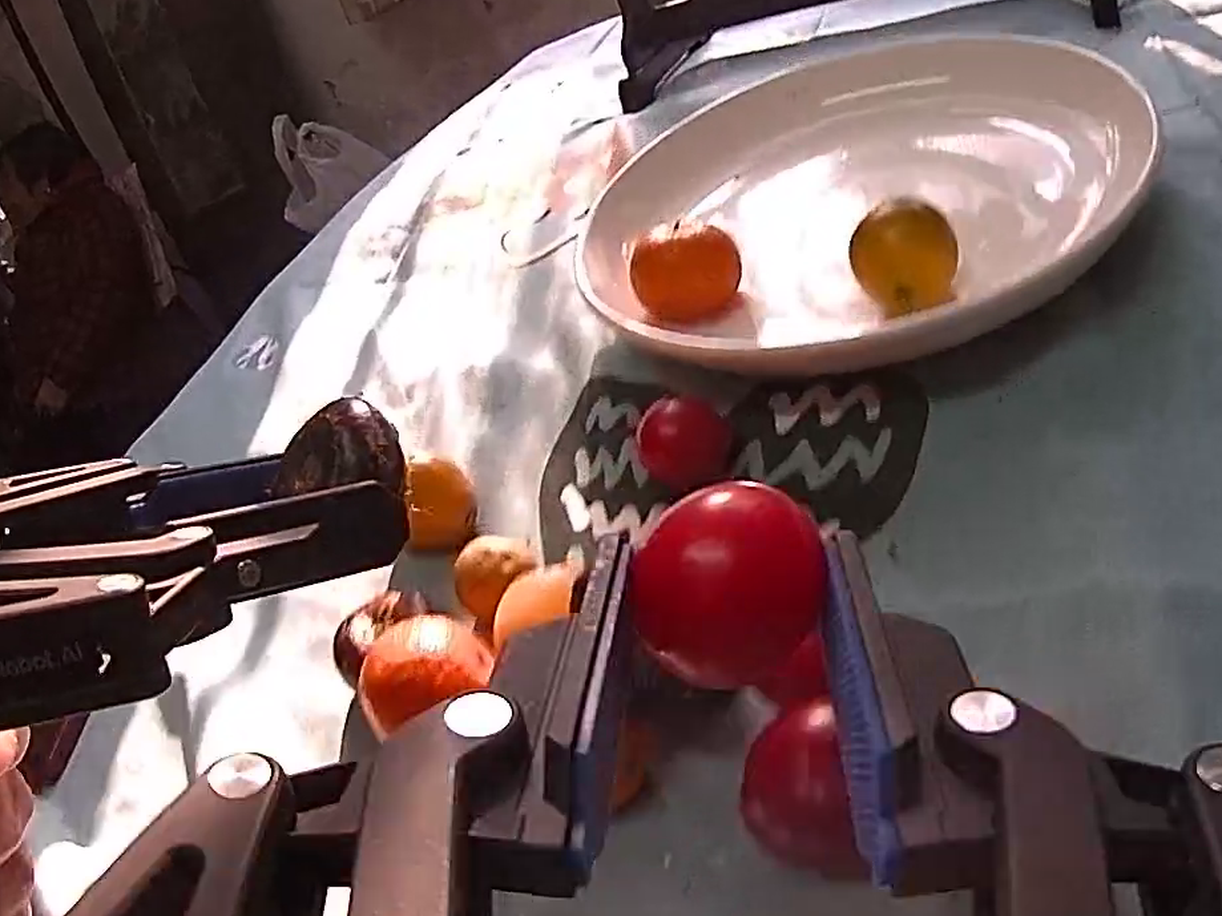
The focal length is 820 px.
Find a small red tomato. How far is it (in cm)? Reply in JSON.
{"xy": [681, 436], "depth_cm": 26.4}
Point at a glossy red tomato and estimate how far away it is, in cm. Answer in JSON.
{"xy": [726, 586], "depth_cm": 10.8}
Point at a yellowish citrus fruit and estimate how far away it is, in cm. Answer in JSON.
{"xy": [903, 250], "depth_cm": 27.0}
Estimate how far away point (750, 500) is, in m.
0.12
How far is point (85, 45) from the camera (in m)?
1.43
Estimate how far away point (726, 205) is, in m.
0.40
